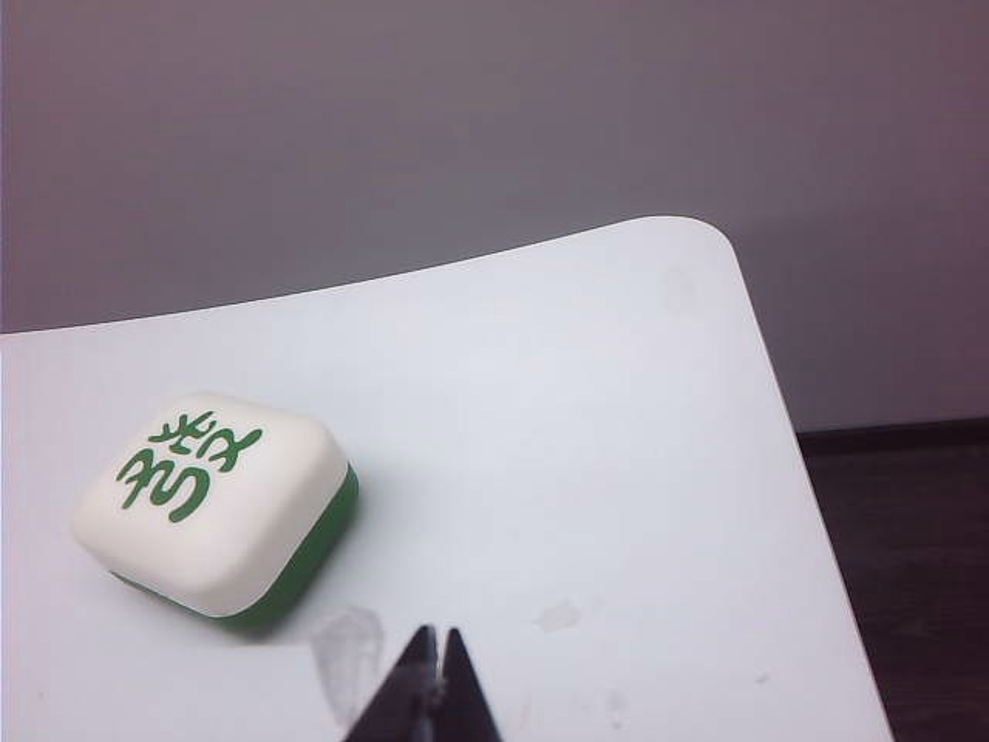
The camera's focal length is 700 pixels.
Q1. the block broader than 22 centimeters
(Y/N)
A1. N

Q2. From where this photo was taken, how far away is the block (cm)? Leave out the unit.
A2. 27.7

